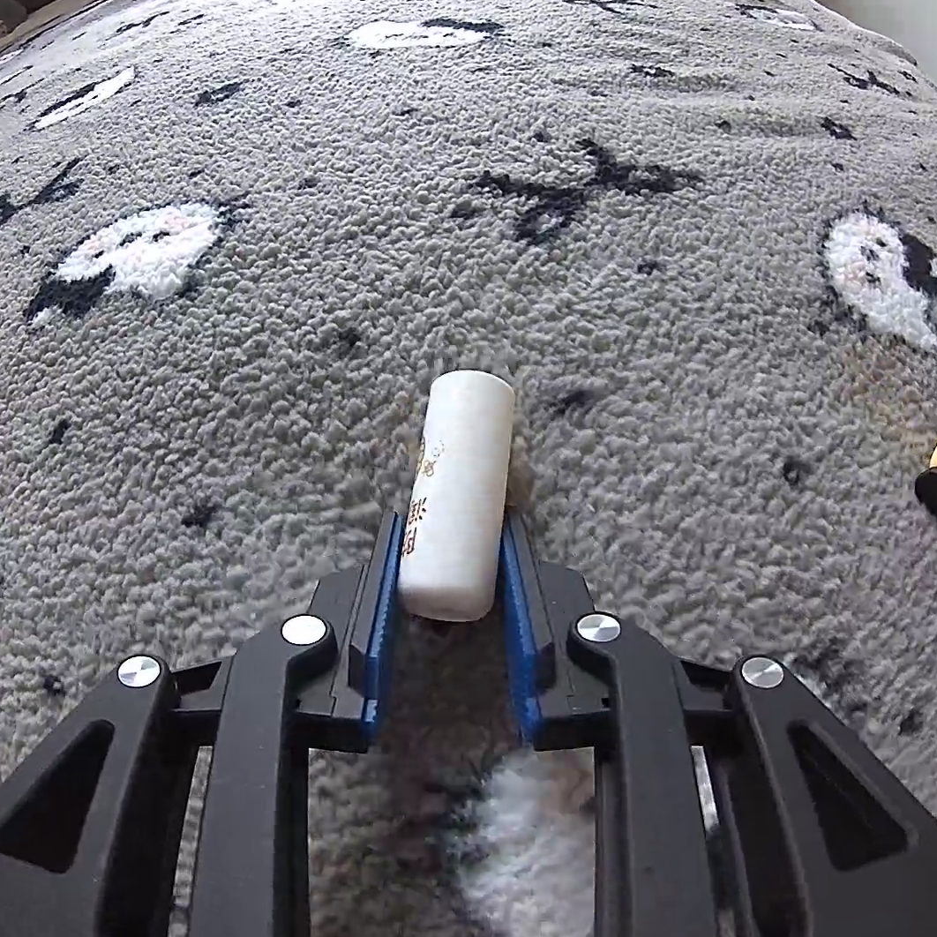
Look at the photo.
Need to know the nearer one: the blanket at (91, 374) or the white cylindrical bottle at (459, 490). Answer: The white cylindrical bottle
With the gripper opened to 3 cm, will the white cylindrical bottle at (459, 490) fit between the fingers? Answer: Yes
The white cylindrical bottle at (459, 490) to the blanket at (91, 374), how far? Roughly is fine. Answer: 13 cm
